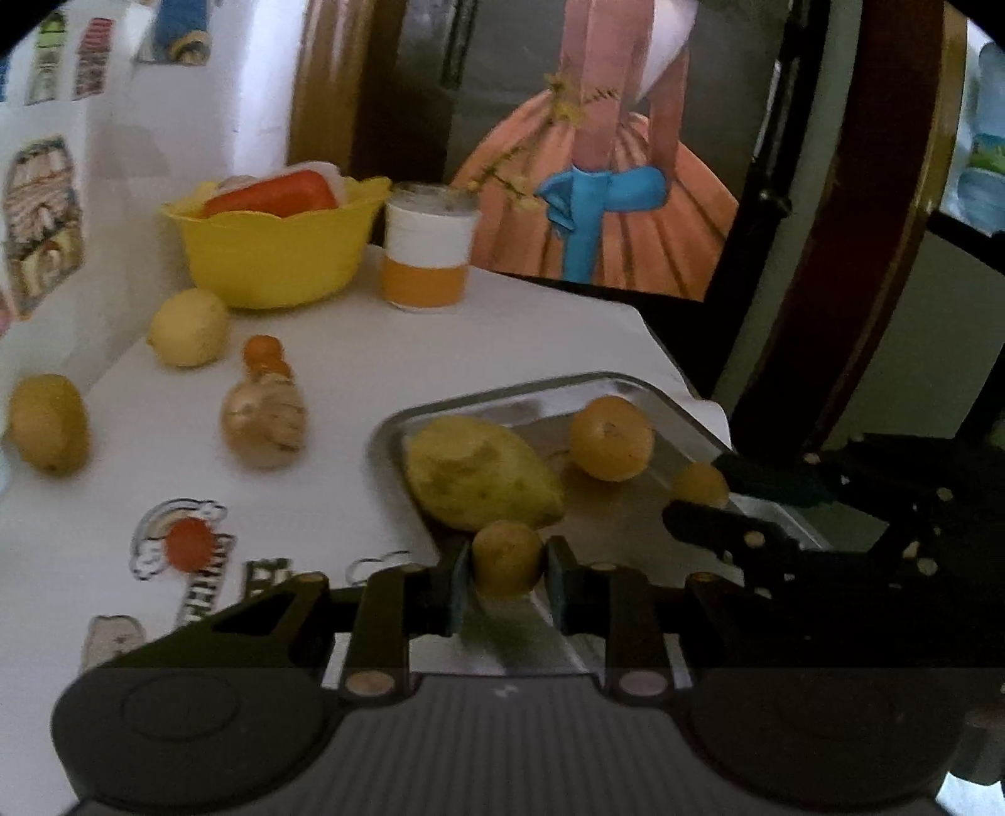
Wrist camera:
1. If a marble started at the yellow bowl located at (256, 259) and rolled straight toward the left edge of the photo, would it cross the photo's centre line?
No.
2. After a top-bottom mirror of this image, would the part of the yellow bowl located at (256, 259) sit in the left or right half?
Left.
